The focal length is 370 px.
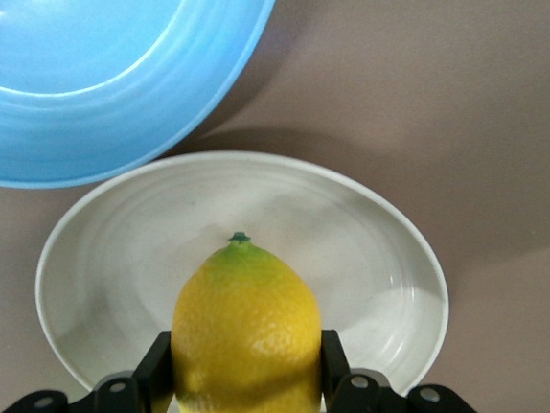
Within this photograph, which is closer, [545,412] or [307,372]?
[307,372]

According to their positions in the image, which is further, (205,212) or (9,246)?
(9,246)

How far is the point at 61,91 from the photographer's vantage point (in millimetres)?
135

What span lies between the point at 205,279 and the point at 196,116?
0.061 metres

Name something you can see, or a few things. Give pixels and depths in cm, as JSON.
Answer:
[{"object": "lemon", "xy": [248, 332], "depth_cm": 12.7}]

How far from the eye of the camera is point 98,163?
0.431 ft

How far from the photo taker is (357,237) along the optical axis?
0.530ft

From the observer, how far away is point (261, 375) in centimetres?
12.4

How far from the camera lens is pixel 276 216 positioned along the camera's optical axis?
15.9cm

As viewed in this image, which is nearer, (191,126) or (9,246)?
(191,126)

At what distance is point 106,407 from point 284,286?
0.228ft

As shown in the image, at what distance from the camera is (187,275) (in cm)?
18.0

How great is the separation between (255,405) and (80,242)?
9.9 cm

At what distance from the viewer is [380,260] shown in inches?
6.60

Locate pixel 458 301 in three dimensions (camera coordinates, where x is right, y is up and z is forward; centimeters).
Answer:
(10.0, -5.2, 20.2)

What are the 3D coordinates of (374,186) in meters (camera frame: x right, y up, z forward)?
(0.045, 0.009, 0.170)

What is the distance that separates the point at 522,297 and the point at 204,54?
20.2cm

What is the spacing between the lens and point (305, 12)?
13.6cm
